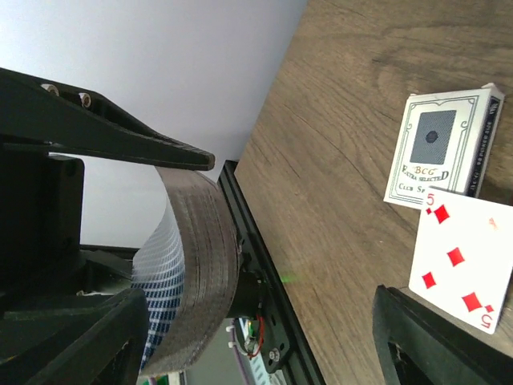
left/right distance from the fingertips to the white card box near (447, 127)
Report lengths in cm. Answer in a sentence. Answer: To line the gripper up with the white card box near (447, 127), it needs to move 13.6cm right.
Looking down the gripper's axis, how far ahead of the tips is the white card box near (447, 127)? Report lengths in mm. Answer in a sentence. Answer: Along where the gripper points, the separation between its tips and the white card box near (447, 127) is 154mm.
